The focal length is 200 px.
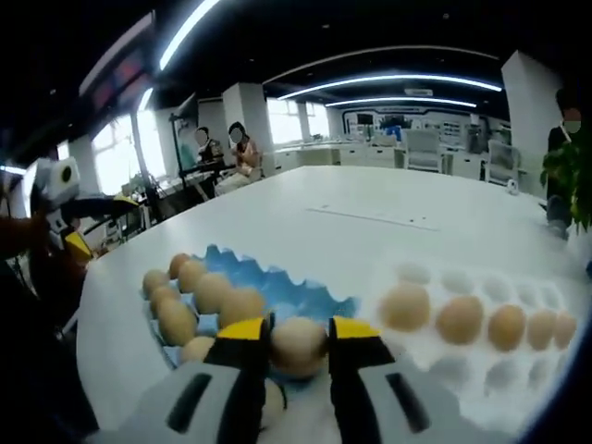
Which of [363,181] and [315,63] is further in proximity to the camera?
[315,63]

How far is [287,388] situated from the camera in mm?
91

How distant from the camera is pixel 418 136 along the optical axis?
1747mm

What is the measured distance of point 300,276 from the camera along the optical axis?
240 mm

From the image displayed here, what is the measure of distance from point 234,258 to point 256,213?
0.243m

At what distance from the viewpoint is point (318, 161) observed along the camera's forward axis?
10.874ft

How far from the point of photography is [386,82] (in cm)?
403.8

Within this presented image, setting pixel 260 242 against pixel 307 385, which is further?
pixel 260 242

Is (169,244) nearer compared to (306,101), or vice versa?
(169,244)

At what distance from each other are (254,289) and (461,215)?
0.432m

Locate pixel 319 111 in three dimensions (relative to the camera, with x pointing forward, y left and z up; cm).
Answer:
(580.9, -72.7, 403.7)

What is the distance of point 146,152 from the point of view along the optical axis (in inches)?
121.88

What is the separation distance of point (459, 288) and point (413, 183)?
530mm

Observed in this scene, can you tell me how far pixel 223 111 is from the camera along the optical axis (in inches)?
161.61

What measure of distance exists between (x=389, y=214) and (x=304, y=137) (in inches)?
240.44

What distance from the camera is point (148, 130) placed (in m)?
2.978

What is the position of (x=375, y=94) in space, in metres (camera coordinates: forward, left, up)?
(4.805, -2.462, 4.299)
